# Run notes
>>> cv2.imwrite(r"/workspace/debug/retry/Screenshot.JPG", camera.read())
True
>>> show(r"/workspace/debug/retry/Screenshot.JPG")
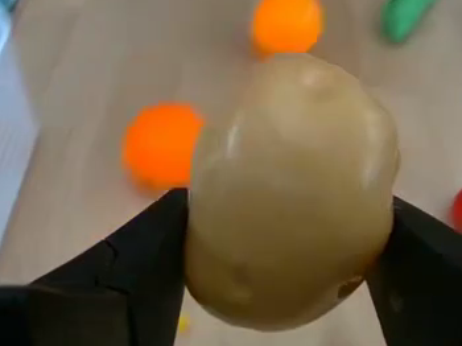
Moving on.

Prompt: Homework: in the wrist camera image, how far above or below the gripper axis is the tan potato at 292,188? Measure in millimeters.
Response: Up 22mm.

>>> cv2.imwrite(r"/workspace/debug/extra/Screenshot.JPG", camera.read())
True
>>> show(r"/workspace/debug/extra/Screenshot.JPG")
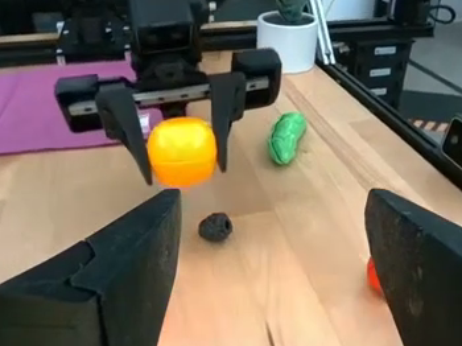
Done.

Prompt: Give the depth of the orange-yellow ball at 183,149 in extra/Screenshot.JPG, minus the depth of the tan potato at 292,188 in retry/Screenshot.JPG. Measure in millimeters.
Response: 242mm.

